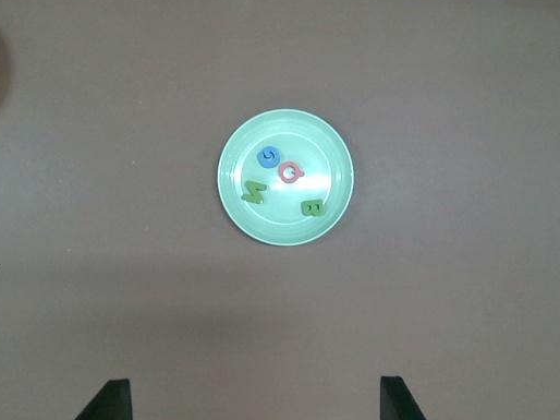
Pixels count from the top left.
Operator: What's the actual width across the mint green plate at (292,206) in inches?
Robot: ~7.8 inches.
